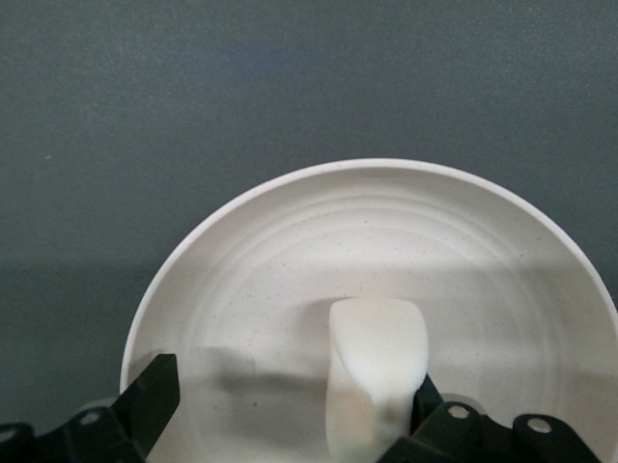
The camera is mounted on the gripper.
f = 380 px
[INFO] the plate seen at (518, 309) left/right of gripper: right
